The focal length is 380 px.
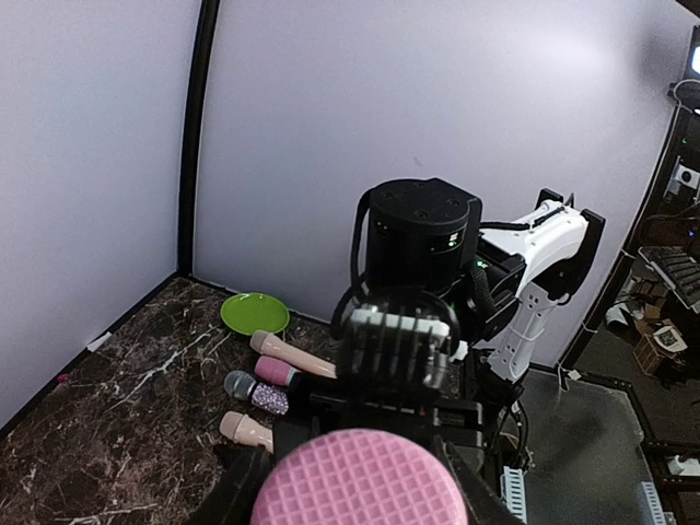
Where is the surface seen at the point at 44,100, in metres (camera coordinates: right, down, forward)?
(-0.420, -0.233, 0.379)

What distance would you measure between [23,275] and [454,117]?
0.80 metres

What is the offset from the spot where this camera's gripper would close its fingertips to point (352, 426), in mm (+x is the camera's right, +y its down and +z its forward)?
(3, 22, 74)

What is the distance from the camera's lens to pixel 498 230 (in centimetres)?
33.6

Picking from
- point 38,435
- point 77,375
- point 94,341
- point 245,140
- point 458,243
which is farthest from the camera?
point 245,140

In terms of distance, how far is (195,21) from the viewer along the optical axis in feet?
2.09

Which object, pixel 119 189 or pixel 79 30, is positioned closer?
pixel 79 30

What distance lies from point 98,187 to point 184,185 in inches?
11.10

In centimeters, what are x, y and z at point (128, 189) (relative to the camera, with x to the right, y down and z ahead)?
(-41.6, -14.6, 64.6)

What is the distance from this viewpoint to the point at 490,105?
631 millimetres

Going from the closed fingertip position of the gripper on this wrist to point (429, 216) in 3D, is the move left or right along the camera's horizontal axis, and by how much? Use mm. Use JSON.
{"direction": "right", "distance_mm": 44}

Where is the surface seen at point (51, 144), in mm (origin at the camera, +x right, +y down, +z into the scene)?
(-432, -178, 425)

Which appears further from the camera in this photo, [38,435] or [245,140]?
[245,140]

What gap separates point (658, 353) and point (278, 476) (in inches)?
132.32

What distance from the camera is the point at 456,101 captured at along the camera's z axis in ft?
2.12

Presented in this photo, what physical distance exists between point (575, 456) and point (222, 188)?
0.98 metres

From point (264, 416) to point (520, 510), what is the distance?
46.6 cm

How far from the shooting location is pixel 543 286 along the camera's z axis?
46.0cm

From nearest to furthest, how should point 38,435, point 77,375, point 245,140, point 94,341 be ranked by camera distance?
point 38,435
point 77,375
point 94,341
point 245,140

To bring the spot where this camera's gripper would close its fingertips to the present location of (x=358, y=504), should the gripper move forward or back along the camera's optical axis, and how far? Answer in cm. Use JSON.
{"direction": "back", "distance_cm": 3.8}

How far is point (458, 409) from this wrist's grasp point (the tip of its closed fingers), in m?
0.10

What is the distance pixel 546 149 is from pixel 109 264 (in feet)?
2.91

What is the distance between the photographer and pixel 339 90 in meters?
0.69

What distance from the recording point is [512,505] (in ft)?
1.61

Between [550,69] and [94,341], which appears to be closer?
[550,69]

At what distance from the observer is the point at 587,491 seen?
0.52 metres

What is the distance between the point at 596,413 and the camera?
710mm
